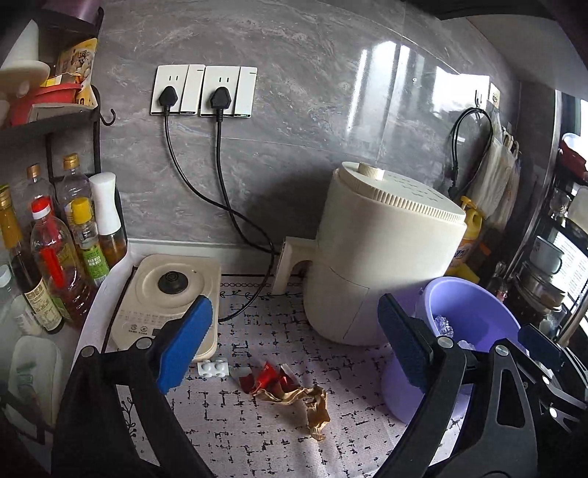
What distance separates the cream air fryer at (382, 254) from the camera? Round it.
about 10 in
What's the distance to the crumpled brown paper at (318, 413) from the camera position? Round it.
about 8 in
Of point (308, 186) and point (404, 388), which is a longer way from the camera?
point (308, 186)
